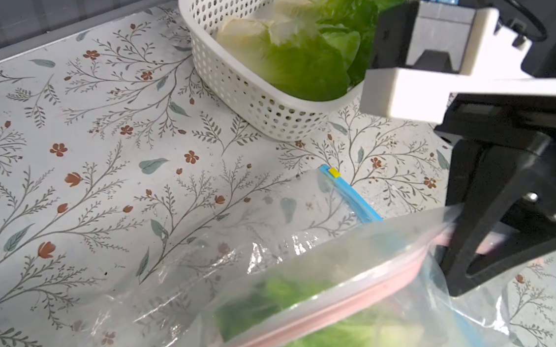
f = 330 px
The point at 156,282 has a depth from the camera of 29 centimetres.
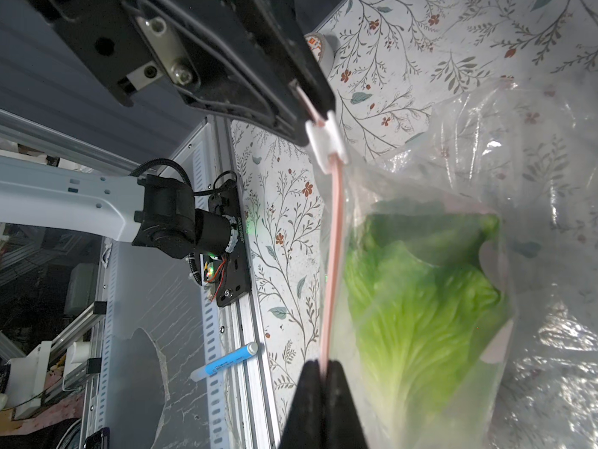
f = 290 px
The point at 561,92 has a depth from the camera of 23 centimetres.
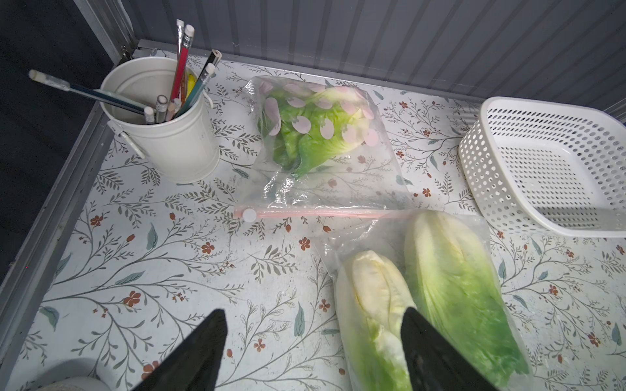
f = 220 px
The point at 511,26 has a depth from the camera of 42 centimetres.
